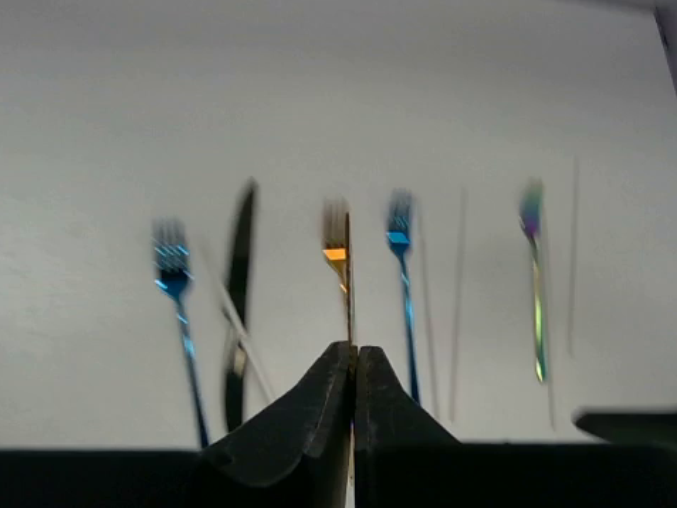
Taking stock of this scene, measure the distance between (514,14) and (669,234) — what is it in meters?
0.33

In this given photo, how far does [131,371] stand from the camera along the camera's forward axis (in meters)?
0.41

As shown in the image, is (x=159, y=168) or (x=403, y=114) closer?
(x=159, y=168)

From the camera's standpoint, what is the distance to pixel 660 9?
2.596ft

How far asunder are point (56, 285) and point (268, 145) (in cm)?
20.5

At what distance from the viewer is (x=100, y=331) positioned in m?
0.41

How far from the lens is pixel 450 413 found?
49.5 centimetres

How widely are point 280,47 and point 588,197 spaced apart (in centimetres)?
38.1

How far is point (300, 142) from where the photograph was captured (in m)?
0.51

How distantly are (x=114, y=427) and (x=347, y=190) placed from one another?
0.27m

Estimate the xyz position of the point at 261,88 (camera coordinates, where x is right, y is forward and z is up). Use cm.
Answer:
(-6.7, 51.1, 14.7)

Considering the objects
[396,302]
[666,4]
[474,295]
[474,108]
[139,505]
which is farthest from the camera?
[666,4]

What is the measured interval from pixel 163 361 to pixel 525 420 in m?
0.34

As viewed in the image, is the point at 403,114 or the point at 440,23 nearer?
the point at 403,114

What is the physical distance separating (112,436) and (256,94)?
0.30 meters

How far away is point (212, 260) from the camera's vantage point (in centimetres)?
45.3

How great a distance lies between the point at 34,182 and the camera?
16.54 inches

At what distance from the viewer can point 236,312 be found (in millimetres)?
448

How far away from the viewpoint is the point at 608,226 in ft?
2.08

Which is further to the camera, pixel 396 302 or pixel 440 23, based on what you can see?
pixel 440 23

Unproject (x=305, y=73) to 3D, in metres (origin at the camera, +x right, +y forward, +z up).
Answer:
(-0.030, 0.532, 0.168)

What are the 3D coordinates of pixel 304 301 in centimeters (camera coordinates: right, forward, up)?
(-2.8, 47.3, -4.1)

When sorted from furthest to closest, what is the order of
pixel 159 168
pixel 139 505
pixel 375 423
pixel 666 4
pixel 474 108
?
pixel 666 4 → pixel 474 108 → pixel 159 168 → pixel 375 423 → pixel 139 505
